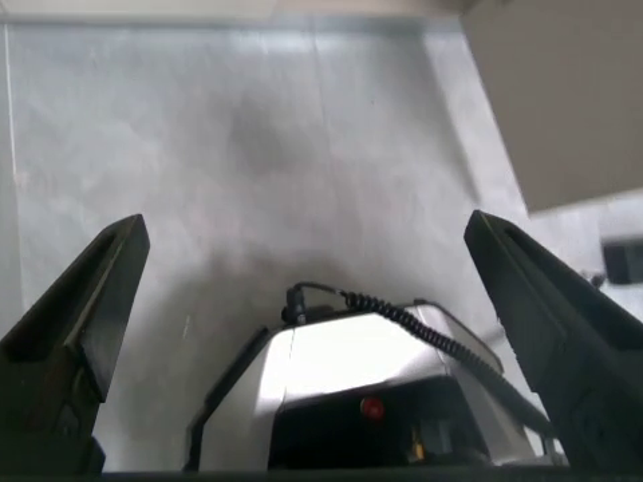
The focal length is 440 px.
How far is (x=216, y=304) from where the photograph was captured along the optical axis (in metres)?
0.78

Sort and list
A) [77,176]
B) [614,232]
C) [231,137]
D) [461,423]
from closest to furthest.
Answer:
[461,423], [77,176], [231,137], [614,232]

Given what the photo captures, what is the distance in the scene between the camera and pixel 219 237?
79.8 centimetres

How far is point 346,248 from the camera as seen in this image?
0.88m

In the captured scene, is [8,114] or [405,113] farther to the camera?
[405,113]

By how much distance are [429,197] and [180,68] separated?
569 millimetres

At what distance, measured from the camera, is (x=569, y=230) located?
106.6cm

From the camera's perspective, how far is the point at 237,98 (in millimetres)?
841

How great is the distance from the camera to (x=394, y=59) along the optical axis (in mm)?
970

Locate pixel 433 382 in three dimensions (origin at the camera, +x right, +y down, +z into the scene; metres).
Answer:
(0.151, 0.193, 0.608)

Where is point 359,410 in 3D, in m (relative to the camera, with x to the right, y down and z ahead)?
(0.049, 0.221, 0.572)

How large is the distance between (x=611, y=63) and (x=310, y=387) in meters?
0.63

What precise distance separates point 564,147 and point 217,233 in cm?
62.1

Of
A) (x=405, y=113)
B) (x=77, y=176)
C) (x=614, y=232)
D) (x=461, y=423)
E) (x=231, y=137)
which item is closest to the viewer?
(x=461, y=423)

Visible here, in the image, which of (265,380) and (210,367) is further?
(210,367)

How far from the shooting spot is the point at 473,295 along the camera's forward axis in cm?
96.6

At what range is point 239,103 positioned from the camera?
2.759 feet

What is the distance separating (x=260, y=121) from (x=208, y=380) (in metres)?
0.50

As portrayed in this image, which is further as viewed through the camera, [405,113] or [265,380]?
[405,113]

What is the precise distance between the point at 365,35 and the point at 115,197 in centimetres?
61.8

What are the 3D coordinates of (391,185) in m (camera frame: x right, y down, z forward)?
(0.144, -0.115, 0.932)

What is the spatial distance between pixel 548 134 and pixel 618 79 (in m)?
0.14

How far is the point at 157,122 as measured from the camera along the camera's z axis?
783 mm
